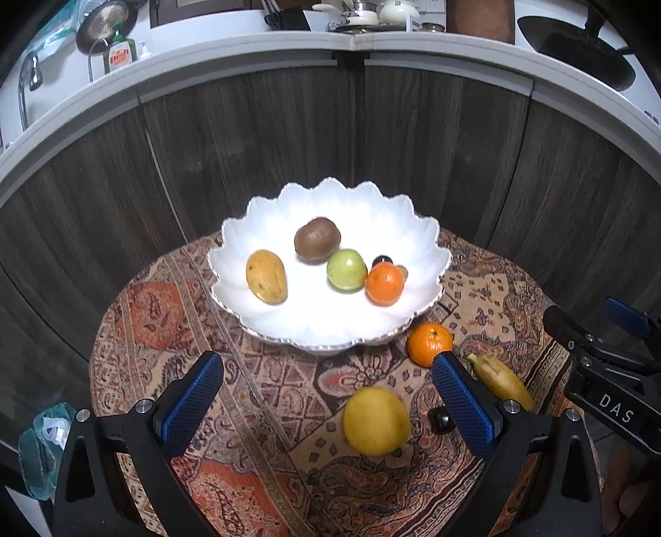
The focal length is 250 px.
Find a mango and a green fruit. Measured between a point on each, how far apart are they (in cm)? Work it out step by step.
Mango: at (267, 276), depth ≈ 28.9 cm
Green fruit: at (346, 269), depth ≈ 28.6 cm
Gap in the image plane ≈ 9.1 cm
Depth gap = 28.9 - 28.6 = 0.3 cm
Distance = sqrt(gap in the image plane^2 + depth gap^2) = sqrt(9.1^2 + 0.3^2) = 9.1 cm
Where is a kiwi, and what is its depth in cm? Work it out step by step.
Location: (317, 240)
Opposite edges: (298, 259), (334, 223)
Size in the image = sqrt((334 - 298)^2 + (259 - 223)^2) = 51 px
Physical size ≈ 6.6 cm
Distance = focal length * physical size / size in the image = 250 * 6.6 / 51 = 32.4 cm
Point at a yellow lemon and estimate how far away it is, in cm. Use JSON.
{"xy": [376, 420], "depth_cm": 16.9}
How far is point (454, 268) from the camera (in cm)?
33.8
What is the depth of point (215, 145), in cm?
37.8
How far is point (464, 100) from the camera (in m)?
0.295
